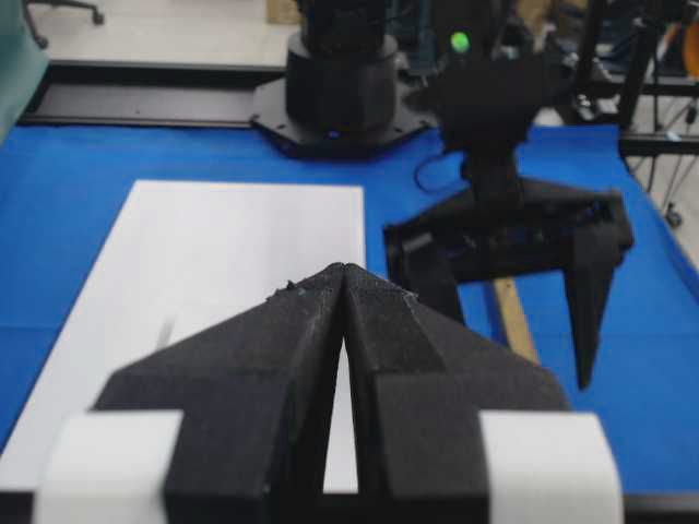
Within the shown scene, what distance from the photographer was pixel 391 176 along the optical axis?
2.421 feet

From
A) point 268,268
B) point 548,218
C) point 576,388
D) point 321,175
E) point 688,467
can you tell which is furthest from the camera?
point 321,175

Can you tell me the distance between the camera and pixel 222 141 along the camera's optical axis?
2.598ft

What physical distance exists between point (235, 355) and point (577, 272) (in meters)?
0.304

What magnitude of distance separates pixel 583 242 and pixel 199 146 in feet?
1.685

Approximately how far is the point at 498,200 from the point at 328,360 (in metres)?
0.263

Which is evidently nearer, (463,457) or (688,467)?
(463,457)

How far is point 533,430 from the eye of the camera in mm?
73

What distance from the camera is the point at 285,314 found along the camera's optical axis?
0.391ft

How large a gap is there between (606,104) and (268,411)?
0.920m

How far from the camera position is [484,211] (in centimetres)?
38.2

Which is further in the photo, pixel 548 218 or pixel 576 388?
pixel 576 388

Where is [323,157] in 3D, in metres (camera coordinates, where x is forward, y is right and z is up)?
(0.767, -0.015, 0.111)

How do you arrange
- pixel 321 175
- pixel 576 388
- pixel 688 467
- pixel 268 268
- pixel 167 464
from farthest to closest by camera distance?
pixel 321 175 → pixel 268 268 → pixel 576 388 → pixel 688 467 → pixel 167 464

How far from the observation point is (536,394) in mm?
79

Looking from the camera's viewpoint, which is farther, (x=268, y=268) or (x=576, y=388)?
(x=268, y=268)

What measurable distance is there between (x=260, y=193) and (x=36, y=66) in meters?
0.383

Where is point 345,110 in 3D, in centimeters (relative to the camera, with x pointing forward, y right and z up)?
(77.1, 1.0, 16.3)

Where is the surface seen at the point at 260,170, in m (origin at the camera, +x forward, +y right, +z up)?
(0.741, -0.082, 0.093)

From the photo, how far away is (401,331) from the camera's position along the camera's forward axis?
11.1 cm

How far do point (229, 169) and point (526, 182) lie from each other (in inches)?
16.52

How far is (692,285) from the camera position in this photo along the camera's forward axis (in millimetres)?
591

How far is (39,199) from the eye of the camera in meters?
0.680
